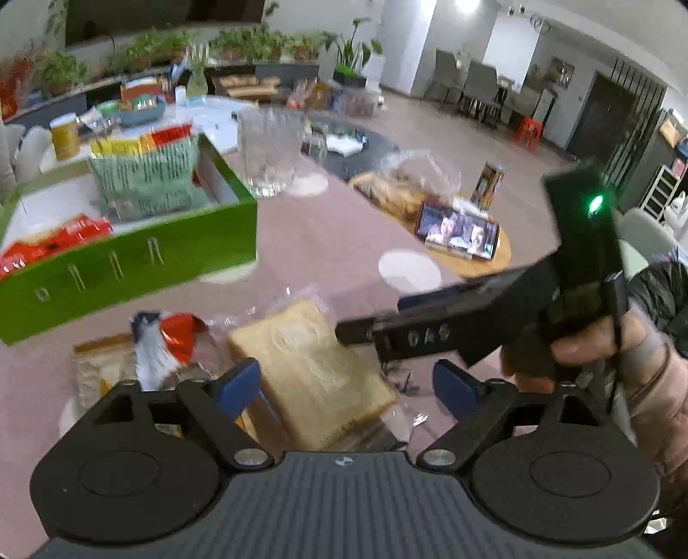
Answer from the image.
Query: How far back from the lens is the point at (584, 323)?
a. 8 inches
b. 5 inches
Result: b
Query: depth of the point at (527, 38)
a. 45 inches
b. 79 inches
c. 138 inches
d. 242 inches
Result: c
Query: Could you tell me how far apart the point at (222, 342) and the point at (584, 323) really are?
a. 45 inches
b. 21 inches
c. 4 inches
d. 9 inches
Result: d
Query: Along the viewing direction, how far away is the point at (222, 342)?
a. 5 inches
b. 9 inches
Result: b
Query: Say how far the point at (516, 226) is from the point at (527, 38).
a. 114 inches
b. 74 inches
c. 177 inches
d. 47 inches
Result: c
